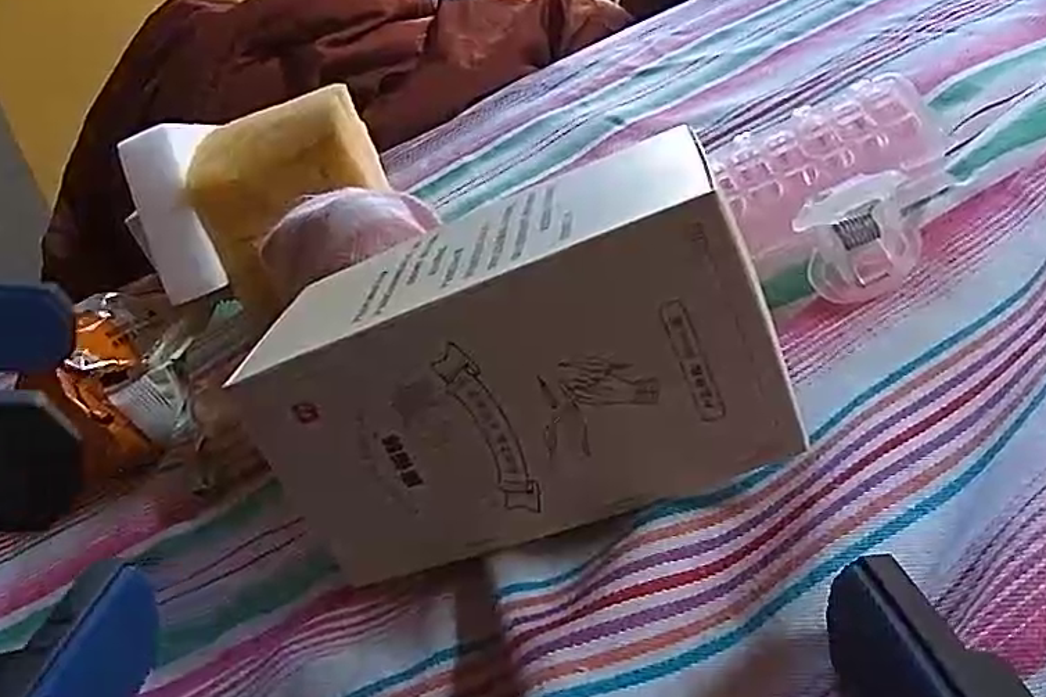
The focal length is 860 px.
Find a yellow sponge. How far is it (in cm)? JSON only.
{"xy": [251, 171], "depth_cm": 27.1}
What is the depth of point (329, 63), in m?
0.439
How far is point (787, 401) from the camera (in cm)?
14.0
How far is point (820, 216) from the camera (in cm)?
18.2
